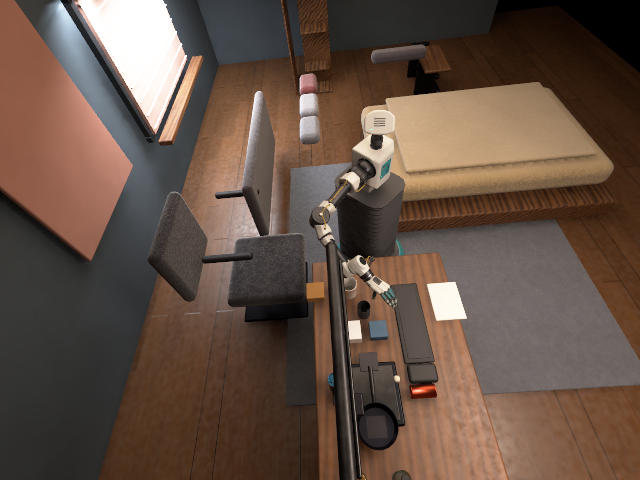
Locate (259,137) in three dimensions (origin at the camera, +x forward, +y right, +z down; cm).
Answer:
(280.8, -51.5, -87.3)

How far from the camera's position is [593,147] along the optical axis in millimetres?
2677

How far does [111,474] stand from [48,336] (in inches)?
40.32

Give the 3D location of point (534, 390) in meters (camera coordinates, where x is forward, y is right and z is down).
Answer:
(2.165, 1.408, 0.988)

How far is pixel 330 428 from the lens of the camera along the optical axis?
1499 millimetres

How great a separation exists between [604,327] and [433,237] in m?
1.344

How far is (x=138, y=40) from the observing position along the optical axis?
109.02 inches

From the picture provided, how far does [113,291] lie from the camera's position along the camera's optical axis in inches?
94.82

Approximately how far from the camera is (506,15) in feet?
17.705

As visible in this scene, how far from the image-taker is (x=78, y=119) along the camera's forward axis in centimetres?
207.4

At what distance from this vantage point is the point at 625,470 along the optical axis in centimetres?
189.8

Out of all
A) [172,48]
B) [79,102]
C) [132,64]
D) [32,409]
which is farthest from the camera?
[172,48]

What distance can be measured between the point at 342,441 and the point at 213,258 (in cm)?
172.8

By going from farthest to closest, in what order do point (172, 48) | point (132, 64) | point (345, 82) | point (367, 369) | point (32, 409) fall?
point (345, 82)
point (172, 48)
point (132, 64)
point (32, 409)
point (367, 369)

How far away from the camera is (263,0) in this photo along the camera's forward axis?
15.211 feet

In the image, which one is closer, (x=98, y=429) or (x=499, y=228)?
(x=98, y=429)

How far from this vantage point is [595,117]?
12.196ft

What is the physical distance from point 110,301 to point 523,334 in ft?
9.788

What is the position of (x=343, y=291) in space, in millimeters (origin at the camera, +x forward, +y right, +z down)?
(931, 66, 145)

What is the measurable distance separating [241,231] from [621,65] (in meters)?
5.251

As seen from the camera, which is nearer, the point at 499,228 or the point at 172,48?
the point at 499,228

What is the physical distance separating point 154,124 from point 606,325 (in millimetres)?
3912

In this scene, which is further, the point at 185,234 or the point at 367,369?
the point at 185,234
